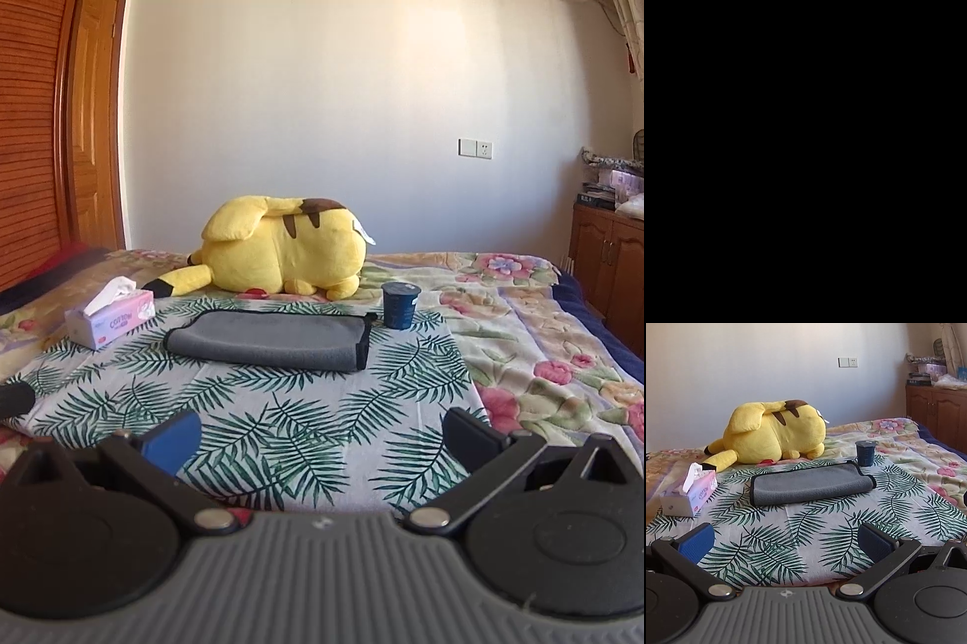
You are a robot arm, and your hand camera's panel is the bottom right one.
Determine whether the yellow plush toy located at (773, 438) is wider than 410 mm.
No.
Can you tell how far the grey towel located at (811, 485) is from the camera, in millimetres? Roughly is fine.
503 mm.
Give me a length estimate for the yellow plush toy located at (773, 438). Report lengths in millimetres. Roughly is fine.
365 mm.
